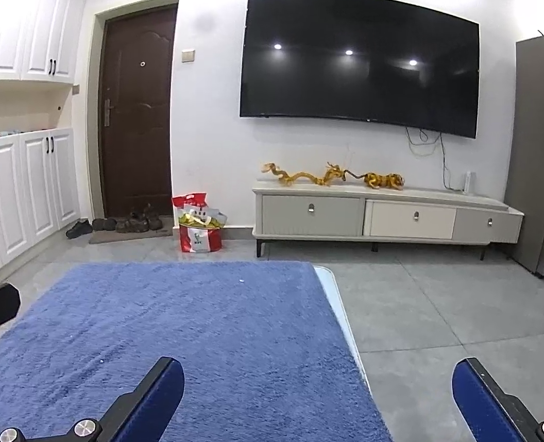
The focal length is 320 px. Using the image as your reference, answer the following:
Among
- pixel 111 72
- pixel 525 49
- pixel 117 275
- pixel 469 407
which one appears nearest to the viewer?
pixel 469 407

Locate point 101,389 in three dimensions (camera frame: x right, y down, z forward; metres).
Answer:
(-0.212, 0.187, 0.300)

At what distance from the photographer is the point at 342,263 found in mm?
1781

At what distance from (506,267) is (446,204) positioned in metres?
0.65

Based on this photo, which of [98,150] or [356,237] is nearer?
[356,237]

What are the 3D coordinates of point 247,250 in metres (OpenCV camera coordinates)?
(-0.158, 0.184, 2.004)

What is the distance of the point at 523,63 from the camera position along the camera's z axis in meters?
1.59

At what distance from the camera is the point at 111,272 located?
0.60m

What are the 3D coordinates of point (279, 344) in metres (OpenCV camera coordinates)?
(0.007, 0.159, 0.388)

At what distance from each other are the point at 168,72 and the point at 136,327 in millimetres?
2640

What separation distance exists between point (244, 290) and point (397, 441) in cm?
59.2

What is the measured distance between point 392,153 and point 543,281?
1345 millimetres

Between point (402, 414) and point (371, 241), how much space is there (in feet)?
4.59

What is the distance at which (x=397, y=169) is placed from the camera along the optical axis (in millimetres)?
1981

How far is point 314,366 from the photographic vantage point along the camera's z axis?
344mm

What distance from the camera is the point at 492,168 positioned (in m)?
1.92

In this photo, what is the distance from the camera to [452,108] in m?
1.78

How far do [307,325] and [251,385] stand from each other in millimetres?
134

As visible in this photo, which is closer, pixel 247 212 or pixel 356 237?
pixel 356 237

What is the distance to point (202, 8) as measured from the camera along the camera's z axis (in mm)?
1766

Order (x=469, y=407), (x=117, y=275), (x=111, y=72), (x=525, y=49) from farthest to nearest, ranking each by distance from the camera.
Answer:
(x=111, y=72), (x=525, y=49), (x=117, y=275), (x=469, y=407)

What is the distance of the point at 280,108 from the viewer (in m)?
1.86

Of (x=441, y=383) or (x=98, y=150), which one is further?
(x=98, y=150)
